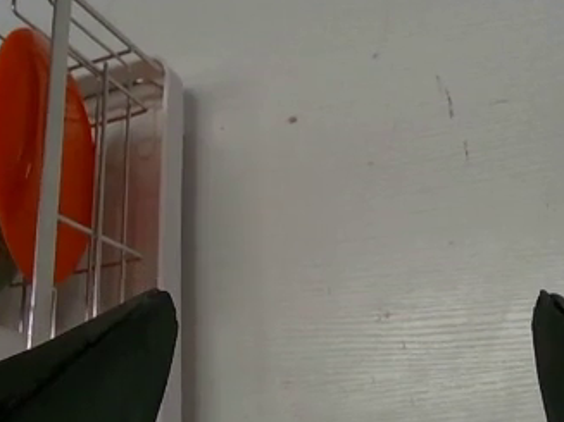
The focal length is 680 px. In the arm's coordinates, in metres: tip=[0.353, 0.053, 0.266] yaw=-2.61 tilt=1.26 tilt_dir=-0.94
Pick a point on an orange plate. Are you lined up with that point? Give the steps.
Orange plate: pixel (19, 78)
Where the gripper would land if it went straight down: (506, 415)
Gap right in the picture ≈ -0.215 m
Gap up in the picture ≈ 0.155 m
Picture right, in the arm's axes = (cos(yaw), sin(yaw)) = (cos(-2.61), sin(-2.61)) = (-0.862, -0.507)
Picture up, in the arm's axes = (-sin(yaw), cos(yaw)) = (0.507, -0.862)
Move = gap right * picture right + gap up * picture up = -0.215 * (-0.862, -0.507) + 0.155 * (0.507, -0.862) = (0.264, -0.025) m
Goal = tip + move = (0.353, 0.053) + (0.264, -0.025) = (0.617, 0.028) m
Distance to move = sqrt(0.264^2 + (-0.025)^2) = 0.265 m
Lined up (within 0.02 m)? 0.265 >= 0.02, so no
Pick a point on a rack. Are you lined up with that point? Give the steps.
Rack: pixel (130, 90)
Where the gripper would land if it went straight down: (506, 415)
Gap right in the picture ≈ -0.247 m
Gap up in the picture ≈ 0.225 m
Picture right, in the arm's axes = (cos(yaw), sin(yaw)) = (cos(-2.61), sin(-2.61)) = (-0.862, -0.507)
Picture up, in the arm's axes = (-sin(yaw), cos(yaw)) = (0.507, -0.862)
Move = gap right * picture right + gap up * picture up = -0.247 * (-0.862, -0.507) + 0.225 * (0.507, -0.862) = (0.327, -0.069) m
Goal = tip + move = (0.353, 0.053) + (0.327, -0.069) = (0.680, -0.016) m
Distance to move = sqrt(0.327^2 + (-0.069)^2) = 0.334 m
Lined up (within 0.02 m)? 0.334 >= 0.02, so no
